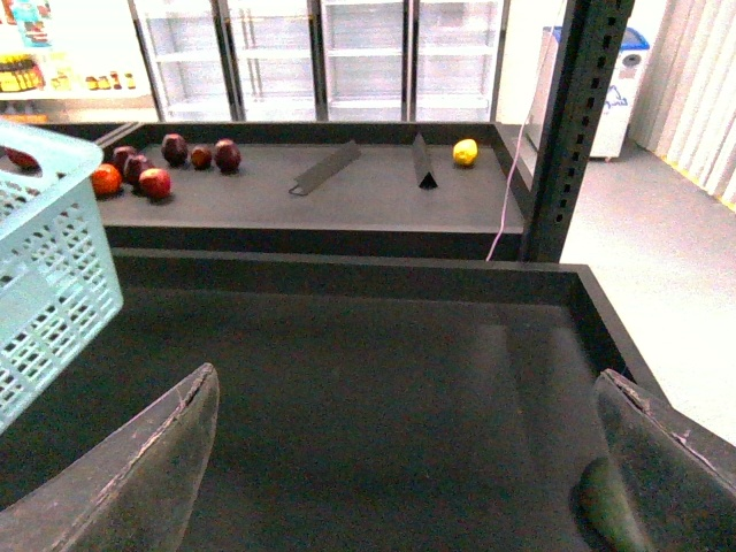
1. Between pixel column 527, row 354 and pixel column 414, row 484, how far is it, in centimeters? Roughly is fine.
28 centimetres
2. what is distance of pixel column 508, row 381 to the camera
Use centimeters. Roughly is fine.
Close to 64 centimetres.
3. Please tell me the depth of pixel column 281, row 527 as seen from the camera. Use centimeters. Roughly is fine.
Looks like 47 centimetres.
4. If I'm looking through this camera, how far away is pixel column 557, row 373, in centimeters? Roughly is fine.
It's about 65 centimetres away.
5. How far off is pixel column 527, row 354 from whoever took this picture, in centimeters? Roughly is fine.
Maybe 68 centimetres.
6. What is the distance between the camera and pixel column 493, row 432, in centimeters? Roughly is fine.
About 56 centimetres from the camera.
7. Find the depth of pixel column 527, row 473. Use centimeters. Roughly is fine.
51 centimetres.
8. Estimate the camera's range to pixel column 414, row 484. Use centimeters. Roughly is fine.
About 51 centimetres from the camera.
